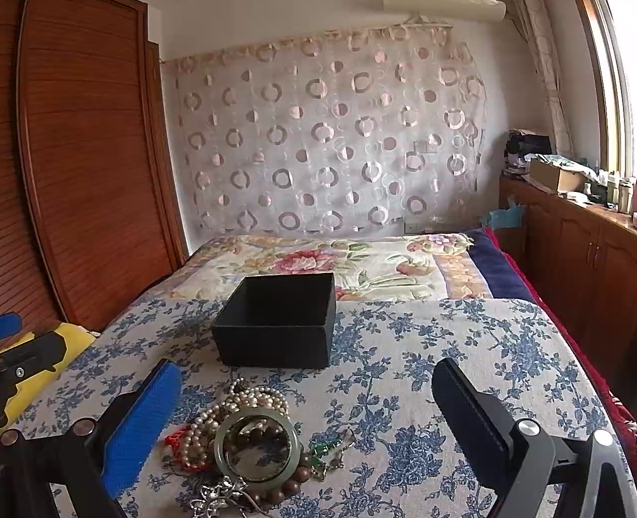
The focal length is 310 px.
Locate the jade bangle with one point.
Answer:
[258,445]

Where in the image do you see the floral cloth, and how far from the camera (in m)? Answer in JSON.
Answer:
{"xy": [409, 364], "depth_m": 0.310}

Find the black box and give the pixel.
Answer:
(277, 322)

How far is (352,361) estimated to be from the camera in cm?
32.9

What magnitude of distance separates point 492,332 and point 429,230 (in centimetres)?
192.3

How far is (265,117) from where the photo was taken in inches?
79.64

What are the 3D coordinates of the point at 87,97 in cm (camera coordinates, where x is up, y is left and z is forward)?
(63.1, 86.0, 80.5)

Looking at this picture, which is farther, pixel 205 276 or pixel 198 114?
pixel 198 114

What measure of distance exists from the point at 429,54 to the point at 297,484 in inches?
91.81

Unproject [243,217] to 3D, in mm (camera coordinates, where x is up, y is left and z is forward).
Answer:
(326, 578, 2322)

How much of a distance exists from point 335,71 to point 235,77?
2.365 ft

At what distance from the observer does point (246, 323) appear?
1.330 feet

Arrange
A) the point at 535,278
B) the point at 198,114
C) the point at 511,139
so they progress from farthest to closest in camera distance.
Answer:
the point at 198,114, the point at 511,139, the point at 535,278

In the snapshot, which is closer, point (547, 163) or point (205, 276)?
point (205, 276)

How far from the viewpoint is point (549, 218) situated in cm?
135.0

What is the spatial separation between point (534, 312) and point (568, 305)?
4.162 ft

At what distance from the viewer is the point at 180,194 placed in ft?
7.555

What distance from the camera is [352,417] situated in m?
0.254

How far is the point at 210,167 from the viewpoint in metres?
2.203

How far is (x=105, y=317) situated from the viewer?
0.945 meters
